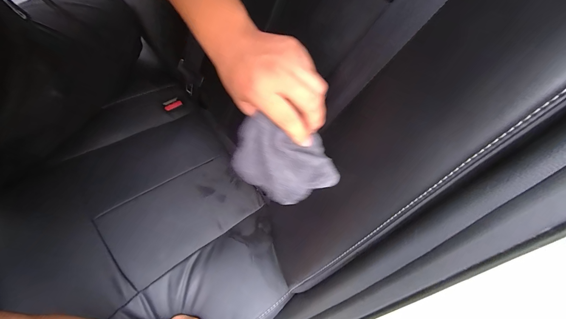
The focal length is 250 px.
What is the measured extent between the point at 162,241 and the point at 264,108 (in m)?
0.378

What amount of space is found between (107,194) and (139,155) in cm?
11.3

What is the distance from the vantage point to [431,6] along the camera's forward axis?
22.1cm

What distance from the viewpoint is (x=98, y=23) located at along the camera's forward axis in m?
0.510

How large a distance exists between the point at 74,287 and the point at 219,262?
0.225 metres

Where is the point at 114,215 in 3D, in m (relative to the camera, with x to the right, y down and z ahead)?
(-0.323, 0.106, 0.485)

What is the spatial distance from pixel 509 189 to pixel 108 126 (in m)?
0.676

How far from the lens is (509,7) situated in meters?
0.175

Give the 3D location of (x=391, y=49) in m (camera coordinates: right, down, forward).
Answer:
(0.112, -0.114, 0.262)

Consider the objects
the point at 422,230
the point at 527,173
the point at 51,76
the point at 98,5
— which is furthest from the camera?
the point at 98,5

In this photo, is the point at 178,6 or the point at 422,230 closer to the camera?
the point at 422,230

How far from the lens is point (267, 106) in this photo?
0.255 m

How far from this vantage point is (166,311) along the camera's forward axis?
44.6 cm

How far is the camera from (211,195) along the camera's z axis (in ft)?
1.778

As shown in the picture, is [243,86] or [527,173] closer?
[527,173]

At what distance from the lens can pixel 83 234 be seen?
454 millimetres

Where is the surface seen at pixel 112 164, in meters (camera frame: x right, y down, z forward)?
(-0.371, 0.012, 0.550)

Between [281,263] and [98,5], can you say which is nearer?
[281,263]

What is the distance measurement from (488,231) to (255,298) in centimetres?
37.8

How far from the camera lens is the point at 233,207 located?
1.776 feet

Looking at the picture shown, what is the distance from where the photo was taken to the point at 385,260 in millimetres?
269

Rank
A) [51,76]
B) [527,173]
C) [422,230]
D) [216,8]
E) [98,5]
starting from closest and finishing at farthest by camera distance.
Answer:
1. [527,173]
2. [422,230]
3. [216,8]
4. [51,76]
5. [98,5]

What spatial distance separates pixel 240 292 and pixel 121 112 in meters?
0.475
